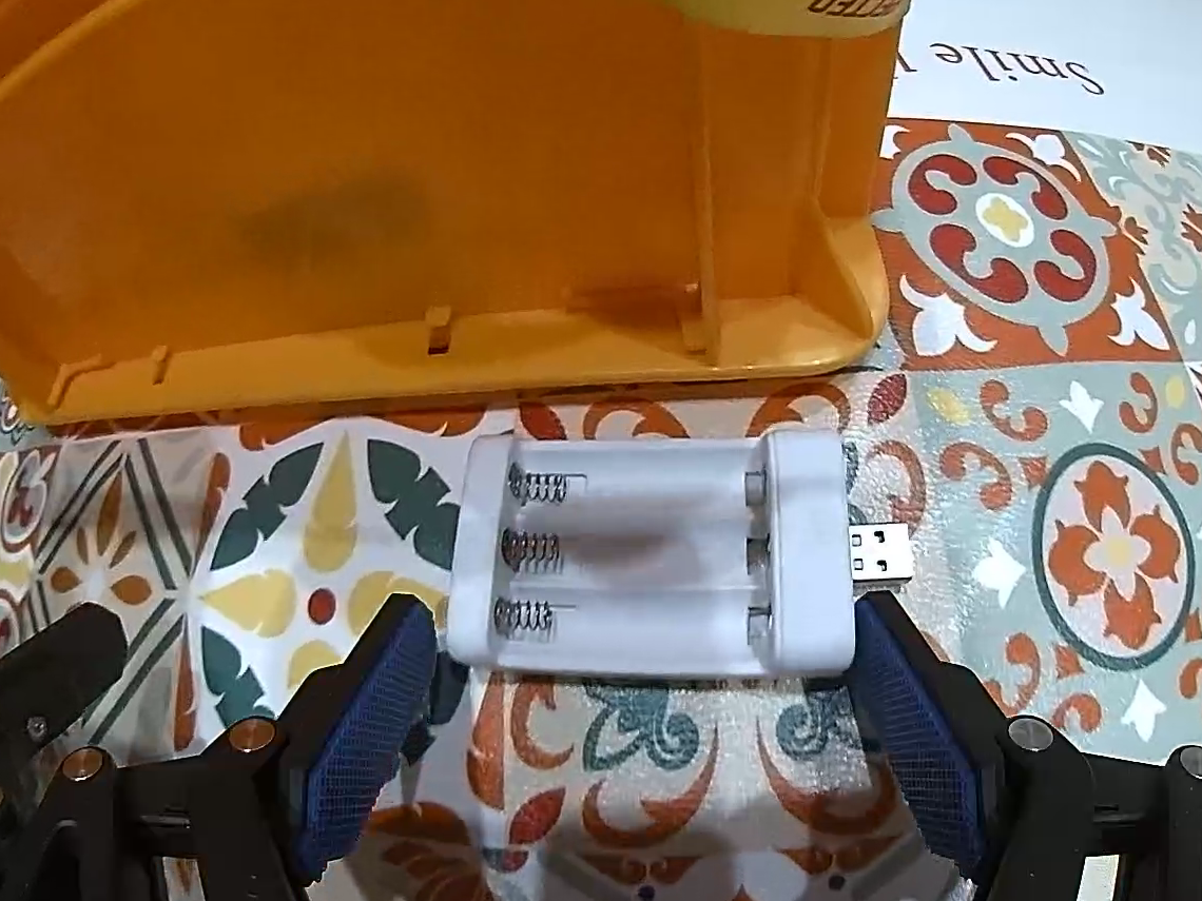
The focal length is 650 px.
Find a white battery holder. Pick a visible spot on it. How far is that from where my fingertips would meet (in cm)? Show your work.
Where the fingertips would meet: at (644, 612), depth ≈ 12.9 cm
White battery holder: at (597, 555), depth ≈ 12.5 cm
Forward = object depth − fingertip depth = 12.5 − 12.9 = -0.4 cm
Right of the fingertips ≈ -0.9 cm
Down from the fingertips ≈ -1.3 cm
Distance = √(forward² + right² + down²) = √((-0.4)² + (-0.9)² + (-1.3)²) = 1.6 cm
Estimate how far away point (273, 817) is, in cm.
6.1
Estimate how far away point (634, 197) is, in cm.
10.7
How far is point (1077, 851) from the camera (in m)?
0.049
